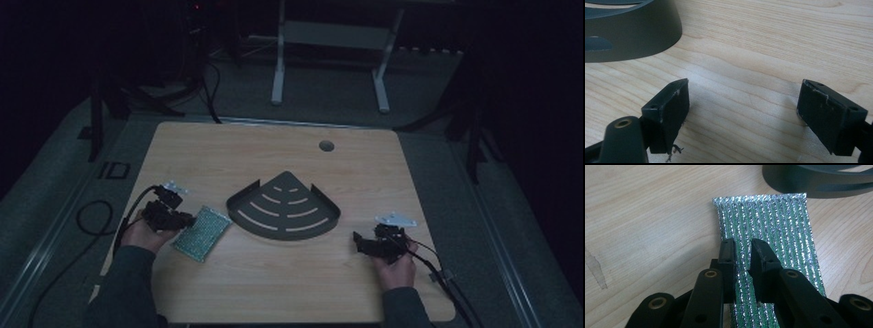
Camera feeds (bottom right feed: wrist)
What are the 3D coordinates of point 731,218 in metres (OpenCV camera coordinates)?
(0.003, -0.025, 0.128)

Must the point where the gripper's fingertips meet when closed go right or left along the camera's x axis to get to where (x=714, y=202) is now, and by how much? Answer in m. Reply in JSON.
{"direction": "left", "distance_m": 0.024}

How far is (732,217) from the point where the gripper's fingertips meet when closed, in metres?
0.033

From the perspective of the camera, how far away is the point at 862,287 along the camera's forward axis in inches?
5.81

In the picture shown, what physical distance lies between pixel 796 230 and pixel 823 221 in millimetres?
52

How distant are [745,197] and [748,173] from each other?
0.045 metres

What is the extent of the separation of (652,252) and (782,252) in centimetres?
11.5

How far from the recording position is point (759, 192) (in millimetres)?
157

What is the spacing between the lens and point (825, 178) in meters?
0.129

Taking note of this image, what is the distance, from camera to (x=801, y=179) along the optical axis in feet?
0.440

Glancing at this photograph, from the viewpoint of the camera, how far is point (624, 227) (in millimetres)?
137

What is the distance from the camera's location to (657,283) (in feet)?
0.428

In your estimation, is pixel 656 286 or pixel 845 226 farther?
pixel 845 226

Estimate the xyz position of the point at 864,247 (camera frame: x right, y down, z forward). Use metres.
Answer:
(0.145, 0.000, 0.156)

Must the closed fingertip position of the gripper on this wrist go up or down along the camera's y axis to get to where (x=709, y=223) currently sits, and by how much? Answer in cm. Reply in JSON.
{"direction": "up", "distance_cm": 2.4}

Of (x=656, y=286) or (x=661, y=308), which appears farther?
(x=656, y=286)

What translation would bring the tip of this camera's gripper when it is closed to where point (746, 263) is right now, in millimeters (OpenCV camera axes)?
(4, 11, 4)

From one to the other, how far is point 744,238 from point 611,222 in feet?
0.410

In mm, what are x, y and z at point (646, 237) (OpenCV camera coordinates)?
(-77, -9, 137)

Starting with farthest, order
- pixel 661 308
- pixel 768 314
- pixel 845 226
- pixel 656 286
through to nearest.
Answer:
pixel 845 226 > pixel 656 286 > pixel 768 314 > pixel 661 308

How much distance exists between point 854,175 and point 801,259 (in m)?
0.085

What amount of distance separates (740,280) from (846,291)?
11.5 centimetres

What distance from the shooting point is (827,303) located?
0.054 metres

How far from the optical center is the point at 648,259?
0.438 feet

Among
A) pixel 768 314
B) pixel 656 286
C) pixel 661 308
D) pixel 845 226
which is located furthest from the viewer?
pixel 845 226

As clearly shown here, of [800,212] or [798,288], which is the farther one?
[800,212]

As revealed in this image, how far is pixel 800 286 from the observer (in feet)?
0.207
